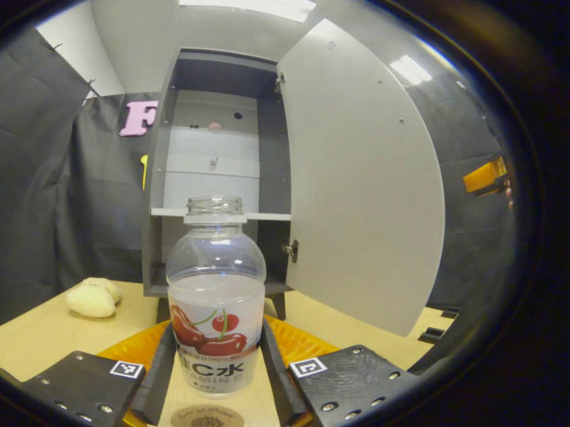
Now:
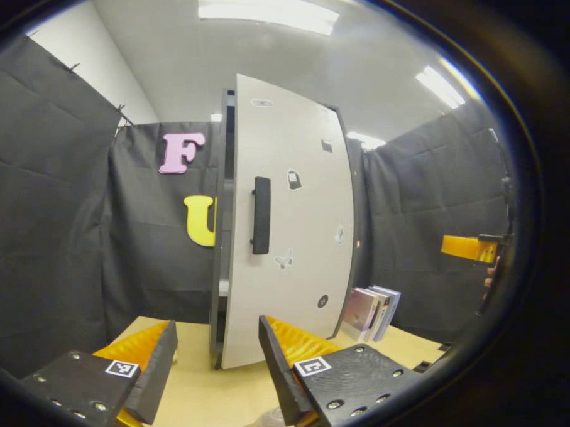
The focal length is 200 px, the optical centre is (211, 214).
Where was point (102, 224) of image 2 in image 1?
[60, 183]
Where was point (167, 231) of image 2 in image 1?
[122, 188]
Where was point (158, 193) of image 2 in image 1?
[116, 154]
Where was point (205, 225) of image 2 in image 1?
hidden
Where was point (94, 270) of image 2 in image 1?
[49, 230]
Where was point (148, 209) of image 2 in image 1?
[105, 168]
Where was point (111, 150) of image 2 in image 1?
[77, 117]
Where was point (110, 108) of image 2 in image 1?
[81, 82]
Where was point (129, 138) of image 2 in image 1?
[94, 107]
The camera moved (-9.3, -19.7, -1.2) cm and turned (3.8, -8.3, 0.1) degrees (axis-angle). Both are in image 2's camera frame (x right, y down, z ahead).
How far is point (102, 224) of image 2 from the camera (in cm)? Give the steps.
Same point in image 1: (60, 183)
Lens distortion: too large to triangulate
Depth ≈ 106.9 cm
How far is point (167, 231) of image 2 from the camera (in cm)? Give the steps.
Same point in image 1: (122, 188)
Lens distortion: too large to triangulate
Depth ≈ 109.8 cm
